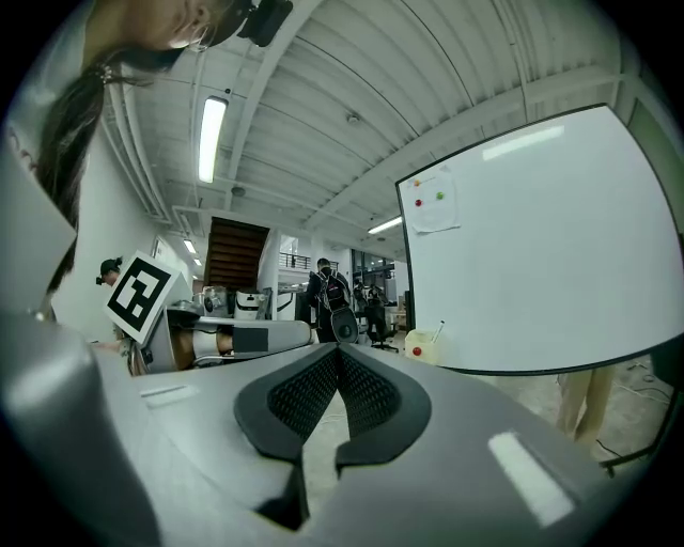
What's the straight distance from the point at (306, 252) over to the point at (353, 187) (m)? No need to be exact. Digits only.

1.9

What's the straight distance from the point at (295, 299) over to the point at (403, 172) (m)? No need to be exact. Digits only.

3.0

What's the straight distance from the point at (307, 250) over to the point at (218, 265) (m)? No need to be exact. Digits only.

2.1

For this image, is the point at (403, 172) less than 0.9 m away from the camera?

no

Please tell me the depth of the point at (353, 187) as seen from the camera. Measure in m. No need to be exact. Digits only.

2.3

Camera-to-point at (306, 252) range (m)? No need to be exact. Digits only.

3.6

Say whether the point at (218, 265) is located less than 2 m from the camera that shot this.

no

Give the depth of the point at (295, 299) relative to the camera. Measure in m. No need to be exact. Digits only.

3.2

